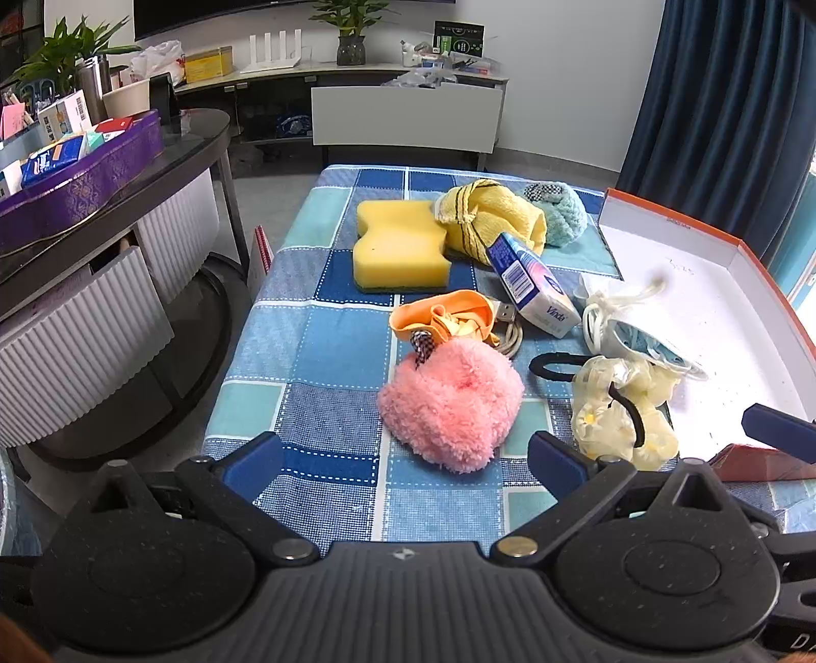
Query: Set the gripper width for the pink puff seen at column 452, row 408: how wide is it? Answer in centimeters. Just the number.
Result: 5.9
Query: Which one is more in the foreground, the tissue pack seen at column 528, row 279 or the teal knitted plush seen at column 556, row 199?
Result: tissue pack
